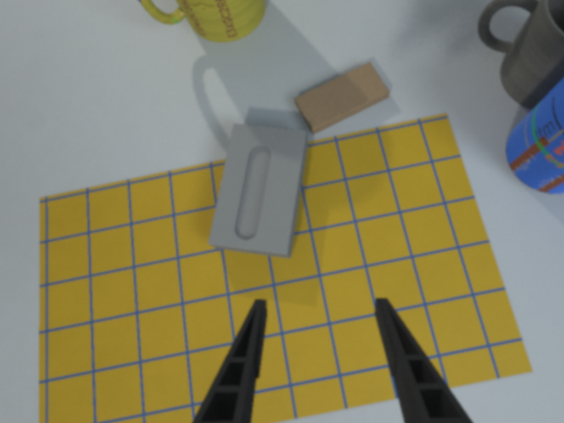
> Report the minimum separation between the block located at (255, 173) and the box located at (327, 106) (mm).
8 mm
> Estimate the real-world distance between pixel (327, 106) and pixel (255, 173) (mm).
94 mm
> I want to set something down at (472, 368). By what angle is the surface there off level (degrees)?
0°
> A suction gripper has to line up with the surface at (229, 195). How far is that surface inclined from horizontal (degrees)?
0°
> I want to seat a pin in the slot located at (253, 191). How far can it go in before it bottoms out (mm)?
4 mm
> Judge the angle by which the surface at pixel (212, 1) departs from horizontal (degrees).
88°
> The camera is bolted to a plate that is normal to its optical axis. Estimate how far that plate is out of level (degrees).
17°
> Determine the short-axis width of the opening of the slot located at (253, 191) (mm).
20 mm
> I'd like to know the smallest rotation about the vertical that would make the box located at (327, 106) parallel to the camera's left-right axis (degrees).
26°
